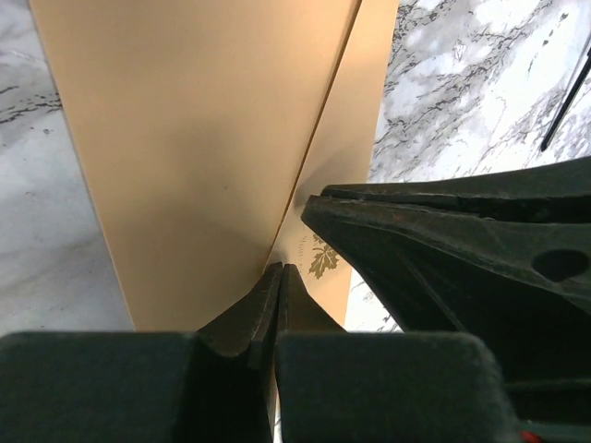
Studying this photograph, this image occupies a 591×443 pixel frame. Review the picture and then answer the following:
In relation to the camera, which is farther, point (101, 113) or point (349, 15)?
point (349, 15)

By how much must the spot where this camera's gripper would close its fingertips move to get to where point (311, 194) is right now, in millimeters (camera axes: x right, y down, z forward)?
(12, -31, -4)

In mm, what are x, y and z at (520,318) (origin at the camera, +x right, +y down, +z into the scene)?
(60, 25, 97)

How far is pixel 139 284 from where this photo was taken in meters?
0.112

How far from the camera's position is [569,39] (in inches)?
10.08

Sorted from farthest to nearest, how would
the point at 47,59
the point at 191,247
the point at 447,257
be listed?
the point at 191,247, the point at 447,257, the point at 47,59

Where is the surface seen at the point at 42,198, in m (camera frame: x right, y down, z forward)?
(-0.060, -0.006, 0.084)

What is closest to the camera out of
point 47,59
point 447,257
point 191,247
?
point 47,59

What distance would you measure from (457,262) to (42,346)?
0.300ft

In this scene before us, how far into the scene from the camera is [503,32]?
0.625ft

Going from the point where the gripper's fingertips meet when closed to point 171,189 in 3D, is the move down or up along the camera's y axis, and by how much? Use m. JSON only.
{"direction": "up", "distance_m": 0.029}

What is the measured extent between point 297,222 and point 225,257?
0.034 metres

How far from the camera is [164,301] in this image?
122mm

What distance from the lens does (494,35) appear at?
18.5 cm

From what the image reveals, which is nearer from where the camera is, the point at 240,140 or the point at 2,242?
the point at 2,242

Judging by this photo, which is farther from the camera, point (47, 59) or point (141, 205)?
point (141, 205)

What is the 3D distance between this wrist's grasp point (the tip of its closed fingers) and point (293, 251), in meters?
0.011

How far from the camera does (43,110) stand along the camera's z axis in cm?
7.6

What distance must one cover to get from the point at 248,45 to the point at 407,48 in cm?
7.7

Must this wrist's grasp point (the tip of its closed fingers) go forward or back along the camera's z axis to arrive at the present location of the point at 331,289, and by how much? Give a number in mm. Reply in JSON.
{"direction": "forward", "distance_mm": 42}

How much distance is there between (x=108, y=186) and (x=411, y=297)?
0.095m

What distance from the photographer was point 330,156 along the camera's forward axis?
0.466 feet

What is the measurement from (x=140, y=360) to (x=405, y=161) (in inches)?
6.83

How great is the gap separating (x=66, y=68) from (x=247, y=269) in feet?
0.286

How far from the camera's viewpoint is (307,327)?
0.273 ft

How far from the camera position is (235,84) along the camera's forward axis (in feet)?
0.335

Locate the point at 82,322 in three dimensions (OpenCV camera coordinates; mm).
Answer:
(-64, 29, 106)
